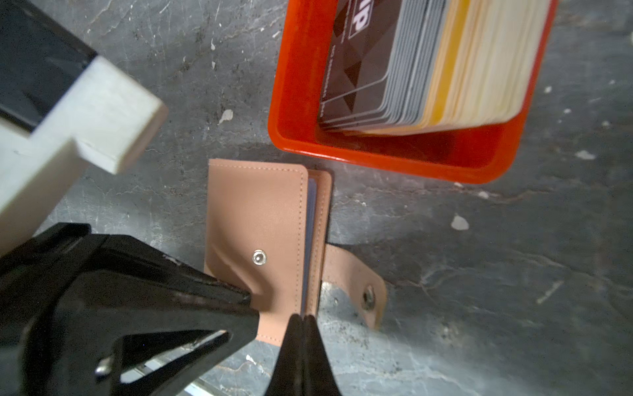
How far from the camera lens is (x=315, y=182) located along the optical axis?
13.4 centimetres

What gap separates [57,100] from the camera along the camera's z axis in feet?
0.22

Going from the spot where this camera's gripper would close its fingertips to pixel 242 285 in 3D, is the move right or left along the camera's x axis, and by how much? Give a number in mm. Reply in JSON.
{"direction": "left", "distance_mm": 37}

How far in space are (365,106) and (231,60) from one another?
11.5 cm

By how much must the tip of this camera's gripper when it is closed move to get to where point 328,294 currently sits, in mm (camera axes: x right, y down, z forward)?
(17, 5, 43)

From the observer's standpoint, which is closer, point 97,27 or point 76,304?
point 76,304

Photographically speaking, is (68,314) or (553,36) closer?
(68,314)

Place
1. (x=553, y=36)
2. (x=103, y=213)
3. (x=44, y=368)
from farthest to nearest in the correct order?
1. (x=103, y=213)
2. (x=553, y=36)
3. (x=44, y=368)

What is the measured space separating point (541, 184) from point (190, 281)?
0.18m

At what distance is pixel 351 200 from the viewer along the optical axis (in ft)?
0.43

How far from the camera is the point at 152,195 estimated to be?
19.0 centimetres

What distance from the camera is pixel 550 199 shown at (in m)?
0.10

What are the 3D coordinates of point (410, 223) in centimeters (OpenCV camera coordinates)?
(5.9, 1.3, 12.2)

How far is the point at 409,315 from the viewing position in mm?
122

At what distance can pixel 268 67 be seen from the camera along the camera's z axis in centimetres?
15.0

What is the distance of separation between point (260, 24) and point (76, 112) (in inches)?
4.95

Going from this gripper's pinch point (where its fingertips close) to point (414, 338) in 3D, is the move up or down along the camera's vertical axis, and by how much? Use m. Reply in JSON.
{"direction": "down", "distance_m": 0.021}

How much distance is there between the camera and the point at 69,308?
7.0 centimetres

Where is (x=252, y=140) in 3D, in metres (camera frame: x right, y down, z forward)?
(-0.036, -0.038, 0.155)

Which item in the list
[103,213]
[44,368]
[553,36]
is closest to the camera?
[44,368]

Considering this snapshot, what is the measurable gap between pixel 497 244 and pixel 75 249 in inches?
7.77

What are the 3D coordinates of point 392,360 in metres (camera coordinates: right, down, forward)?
(0.051, 0.086, 0.126)

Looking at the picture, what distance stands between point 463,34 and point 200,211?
17.7 centimetres

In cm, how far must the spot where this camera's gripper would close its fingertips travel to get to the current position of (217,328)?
4.2

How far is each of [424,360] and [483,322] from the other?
3.5cm

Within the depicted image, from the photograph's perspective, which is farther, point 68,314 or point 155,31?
point 155,31

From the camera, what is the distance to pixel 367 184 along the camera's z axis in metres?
0.13
